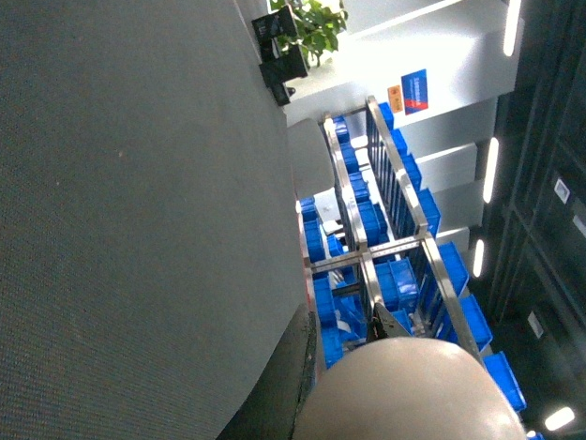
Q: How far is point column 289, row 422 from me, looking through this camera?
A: ~0.07 meters
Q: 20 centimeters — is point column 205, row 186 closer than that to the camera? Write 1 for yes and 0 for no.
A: 0
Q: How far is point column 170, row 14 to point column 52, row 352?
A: ~0.48 meters
